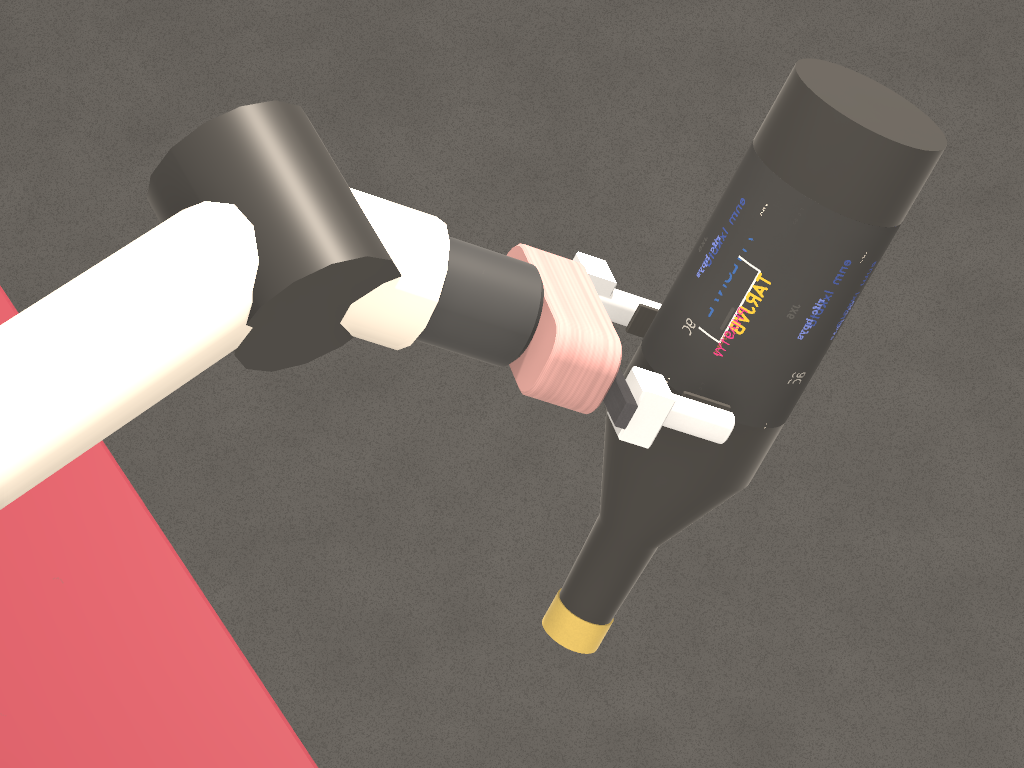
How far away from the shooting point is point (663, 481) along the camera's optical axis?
4.560 ft

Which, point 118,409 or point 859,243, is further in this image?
point 859,243

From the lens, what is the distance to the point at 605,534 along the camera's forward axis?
1.43 metres

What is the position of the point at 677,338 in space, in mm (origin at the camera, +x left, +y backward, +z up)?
(-75, -1372, 20)

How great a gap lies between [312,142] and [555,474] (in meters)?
1.31

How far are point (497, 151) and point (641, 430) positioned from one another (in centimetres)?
142.7

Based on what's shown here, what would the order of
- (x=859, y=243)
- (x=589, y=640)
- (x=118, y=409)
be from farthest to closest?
(x=589, y=640) → (x=859, y=243) → (x=118, y=409)

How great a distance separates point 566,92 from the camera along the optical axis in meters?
2.77

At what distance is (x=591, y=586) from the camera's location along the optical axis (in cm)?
143.8

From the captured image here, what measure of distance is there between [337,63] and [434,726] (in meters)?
0.64

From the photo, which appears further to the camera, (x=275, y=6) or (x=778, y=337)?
(x=275, y=6)

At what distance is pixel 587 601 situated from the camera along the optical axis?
144.1 centimetres

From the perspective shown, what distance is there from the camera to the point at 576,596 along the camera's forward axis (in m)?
1.44

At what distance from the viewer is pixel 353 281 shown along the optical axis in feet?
4.23

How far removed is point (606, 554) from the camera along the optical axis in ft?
4.69

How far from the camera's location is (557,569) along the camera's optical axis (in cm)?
256.6

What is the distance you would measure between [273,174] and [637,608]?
1.31 m

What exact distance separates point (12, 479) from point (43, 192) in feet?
5.12

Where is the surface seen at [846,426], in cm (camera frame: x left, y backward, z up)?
(-28.8, -262.5, -3.7)

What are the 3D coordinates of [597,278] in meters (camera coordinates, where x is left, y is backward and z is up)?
(-0.040, -1.413, 0.049)

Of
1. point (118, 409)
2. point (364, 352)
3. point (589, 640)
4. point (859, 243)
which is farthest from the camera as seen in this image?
point (364, 352)

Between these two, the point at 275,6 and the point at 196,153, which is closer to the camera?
the point at 196,153

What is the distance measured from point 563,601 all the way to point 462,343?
0.17m
